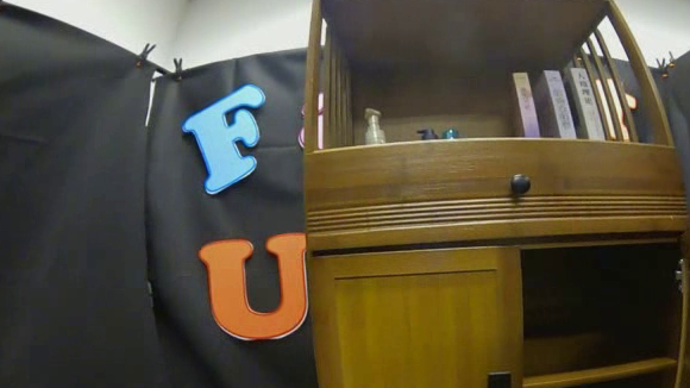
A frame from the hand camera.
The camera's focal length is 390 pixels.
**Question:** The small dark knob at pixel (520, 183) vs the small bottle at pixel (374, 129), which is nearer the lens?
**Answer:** the small dark knob

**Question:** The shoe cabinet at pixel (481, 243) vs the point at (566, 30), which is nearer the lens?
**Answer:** the shoe cabinet at pixel (481, 243)

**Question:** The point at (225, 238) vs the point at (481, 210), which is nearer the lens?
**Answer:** the point at (481, 210)

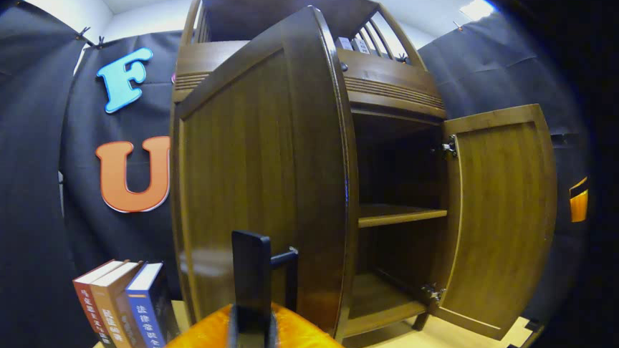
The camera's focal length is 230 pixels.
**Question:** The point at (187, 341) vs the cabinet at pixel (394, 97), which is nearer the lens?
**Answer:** the point at (187, 341)

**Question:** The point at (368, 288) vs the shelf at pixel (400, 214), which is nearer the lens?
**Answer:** the shelf at pixel (400, 214)

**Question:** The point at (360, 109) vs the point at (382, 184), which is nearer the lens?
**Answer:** the point at (360, 109)

